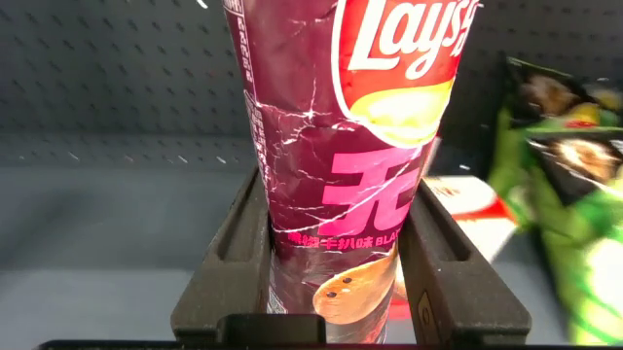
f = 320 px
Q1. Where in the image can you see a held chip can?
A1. <340, 146>

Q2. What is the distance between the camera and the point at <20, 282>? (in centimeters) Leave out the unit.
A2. 31.9

